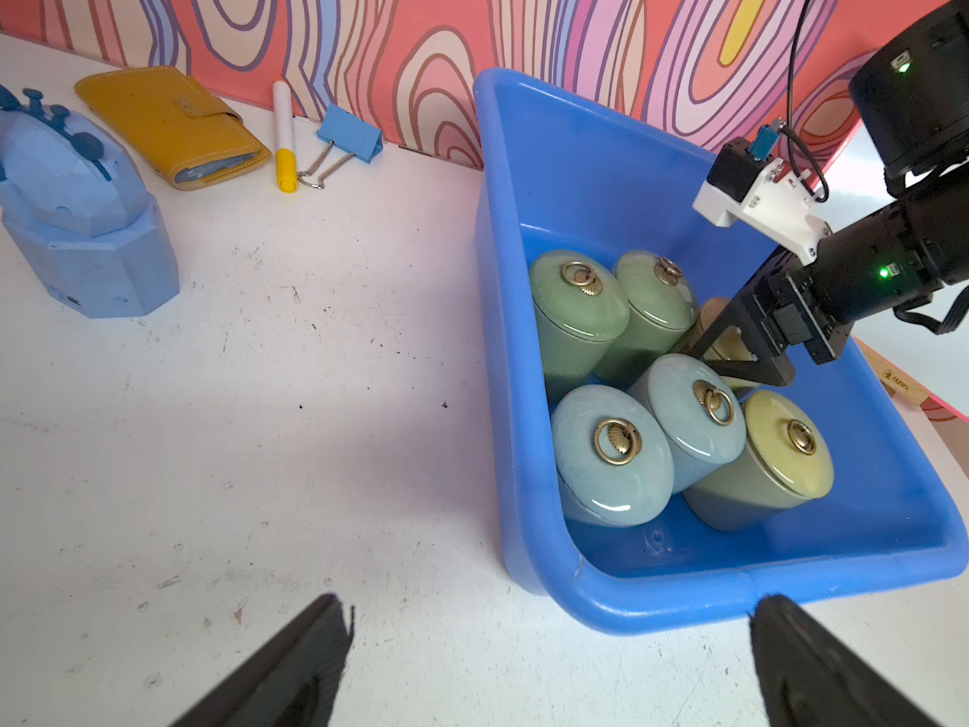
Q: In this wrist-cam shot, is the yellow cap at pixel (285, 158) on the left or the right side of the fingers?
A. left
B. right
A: A
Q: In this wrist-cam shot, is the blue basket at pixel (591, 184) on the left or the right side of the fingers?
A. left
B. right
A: B
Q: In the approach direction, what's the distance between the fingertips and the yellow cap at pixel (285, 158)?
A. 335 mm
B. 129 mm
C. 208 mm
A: A
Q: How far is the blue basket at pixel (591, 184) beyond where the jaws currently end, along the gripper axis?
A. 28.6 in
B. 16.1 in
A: B
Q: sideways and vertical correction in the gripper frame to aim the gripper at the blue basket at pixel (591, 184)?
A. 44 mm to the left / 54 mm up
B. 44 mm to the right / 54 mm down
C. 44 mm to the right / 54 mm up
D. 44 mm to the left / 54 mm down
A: C
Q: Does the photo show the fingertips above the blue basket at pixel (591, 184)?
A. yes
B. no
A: B
